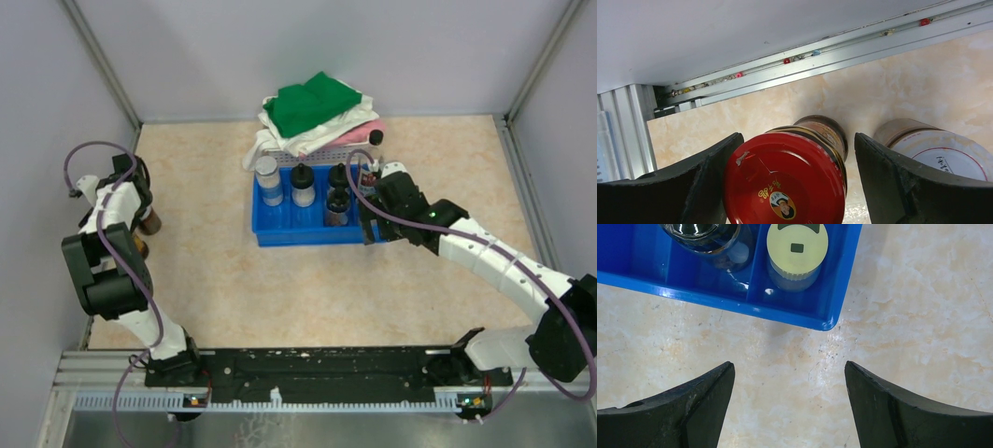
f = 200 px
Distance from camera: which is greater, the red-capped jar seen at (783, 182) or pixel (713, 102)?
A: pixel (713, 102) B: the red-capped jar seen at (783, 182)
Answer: A
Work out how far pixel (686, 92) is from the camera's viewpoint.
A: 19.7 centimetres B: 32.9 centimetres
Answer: B
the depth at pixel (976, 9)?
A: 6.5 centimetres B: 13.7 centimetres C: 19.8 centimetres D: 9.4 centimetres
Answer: C
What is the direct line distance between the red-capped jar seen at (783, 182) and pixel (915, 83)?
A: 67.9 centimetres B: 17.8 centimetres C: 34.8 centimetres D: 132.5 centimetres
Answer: B
